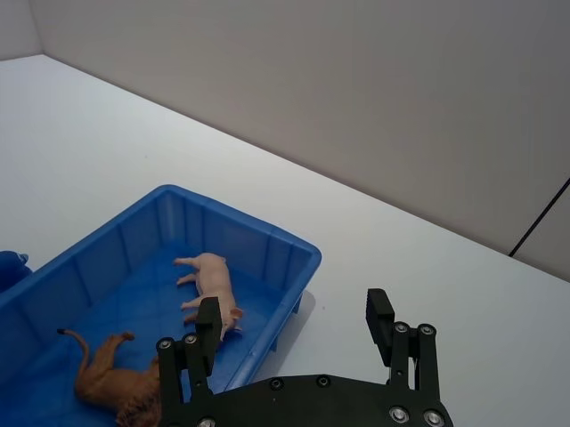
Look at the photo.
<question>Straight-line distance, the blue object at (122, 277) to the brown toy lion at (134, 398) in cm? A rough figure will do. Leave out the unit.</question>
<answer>13</answer>
